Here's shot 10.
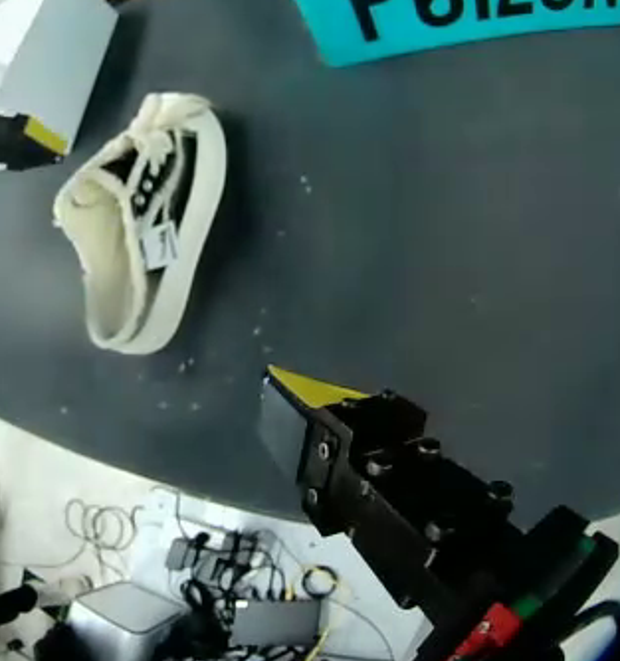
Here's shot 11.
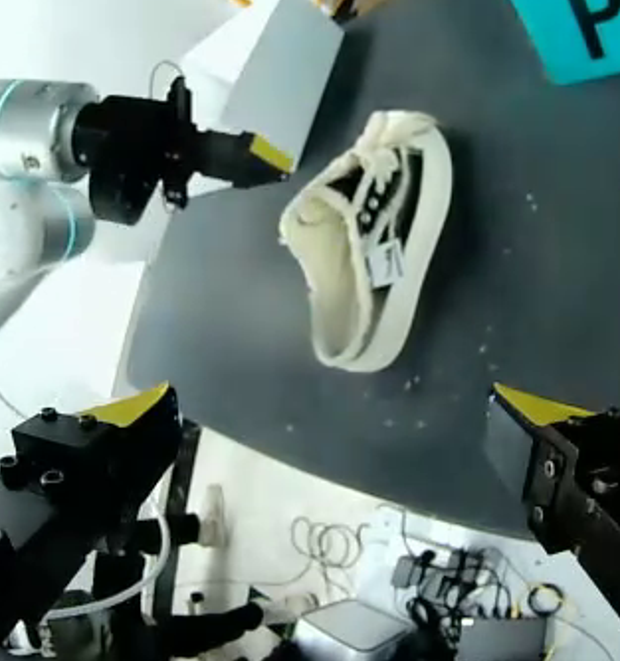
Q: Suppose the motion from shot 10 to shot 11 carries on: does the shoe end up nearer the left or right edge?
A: Right
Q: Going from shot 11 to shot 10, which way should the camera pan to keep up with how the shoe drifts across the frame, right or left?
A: Left
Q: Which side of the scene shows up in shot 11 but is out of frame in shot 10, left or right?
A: Left
